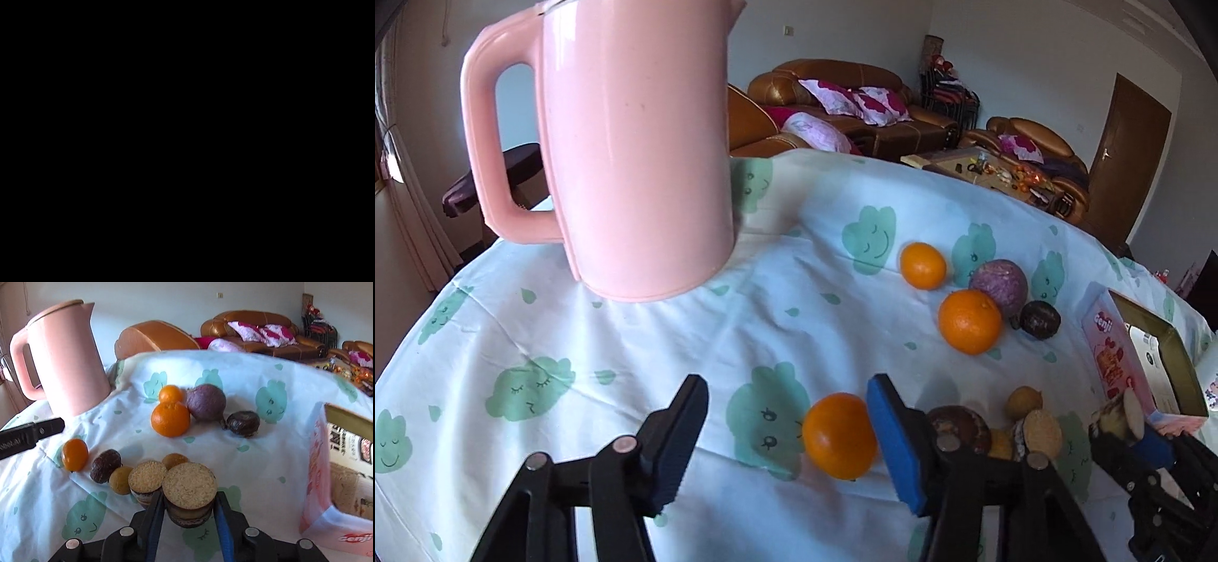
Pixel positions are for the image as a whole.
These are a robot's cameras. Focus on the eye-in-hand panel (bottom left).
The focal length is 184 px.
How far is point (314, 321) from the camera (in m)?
2.301
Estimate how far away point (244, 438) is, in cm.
20.1
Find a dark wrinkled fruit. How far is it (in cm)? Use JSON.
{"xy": [243, 423], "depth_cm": 19.2}
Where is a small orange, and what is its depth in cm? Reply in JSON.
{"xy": [75, 454], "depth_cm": 17.9}
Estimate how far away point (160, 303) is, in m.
1.720
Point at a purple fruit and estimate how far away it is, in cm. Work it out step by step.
Location: (206, 403)
Edges: (184, 402), (226, 402)
Size in pixels = 226 - 184 = 42 px
True size ≈ 5.0 cm
Depth = focal length * true size / size in pixels = 184 * 5.0 / 42 = 21.9 cm
